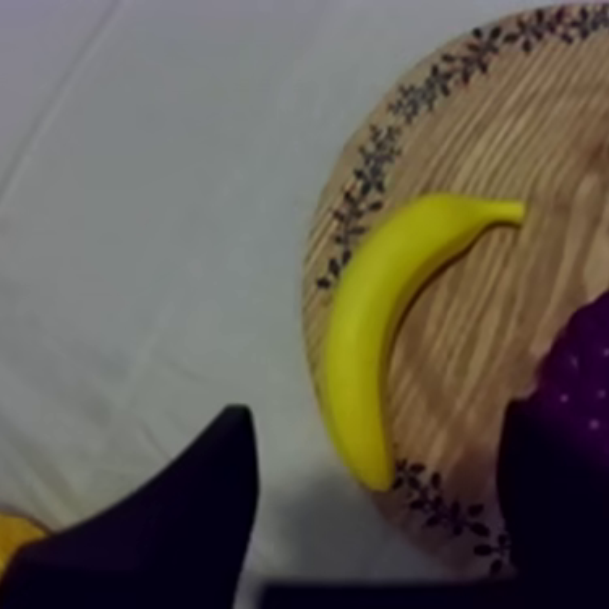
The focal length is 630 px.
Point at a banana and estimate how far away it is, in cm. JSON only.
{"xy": [384, 316], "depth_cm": 29.1}
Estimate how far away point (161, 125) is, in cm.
40.0
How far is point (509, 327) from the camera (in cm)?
31.0
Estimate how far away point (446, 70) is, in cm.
33.7
